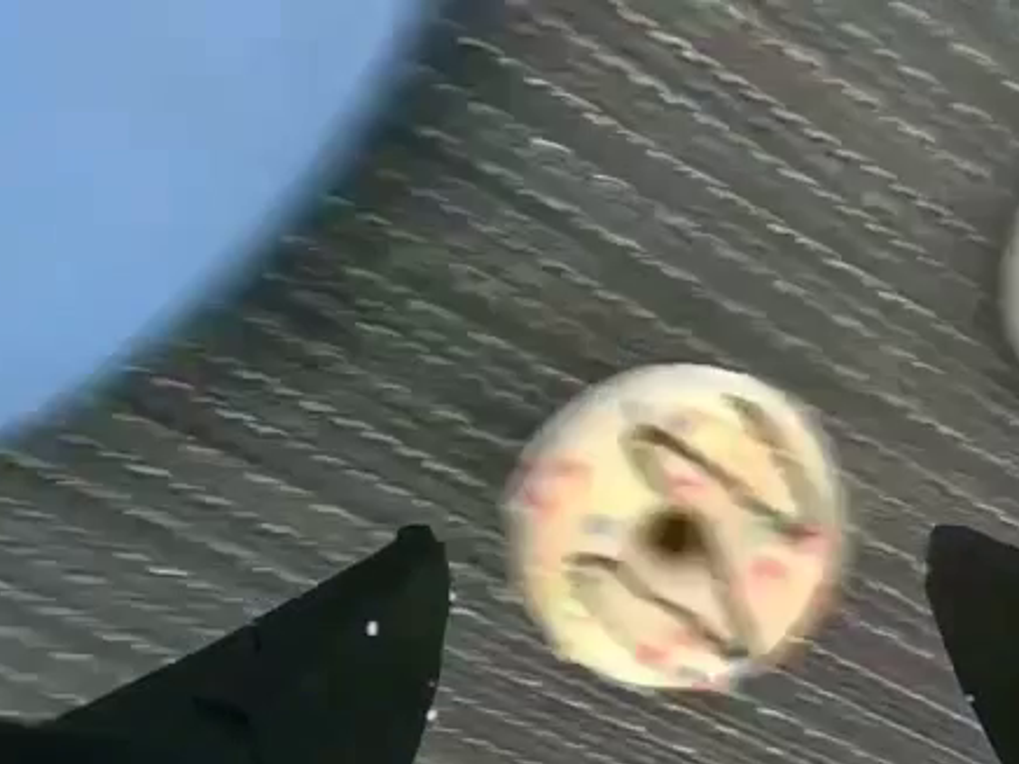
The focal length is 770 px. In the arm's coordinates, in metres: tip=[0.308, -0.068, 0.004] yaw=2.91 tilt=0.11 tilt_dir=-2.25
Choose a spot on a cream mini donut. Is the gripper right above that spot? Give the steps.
Cream mini donut: at (674, 524)
Spot straight below the gripper: (697, 561)
Error right in the picture ≈ -0.003 m
Error up in the picture ≈ 0.005 m
Picture right, in the arm's axes = (cos(yaw), sin(yaw)) = (cos(2.91), sin(2.91)) = (-0.973, 0.230)
Picture up, in the arm's axes = (-sin(yaw), cos(yaw)) = (-0.230, -0.973)
Move = error right × picture right + error up × picture up = -0.003 × (-0.973, 0.230) + 0.005 × (-0.230, -0.973) = (0.002, -0.006) m
Target = tip + move = (0.308, -0.068) + (0.002, -0.006) = (0.310, -0.074) m
Length of the move = √(0.002² + (-0.006)²) = 0.006 m
Lined up (within 0.02 m)? 0.006 < 0.02, so yes
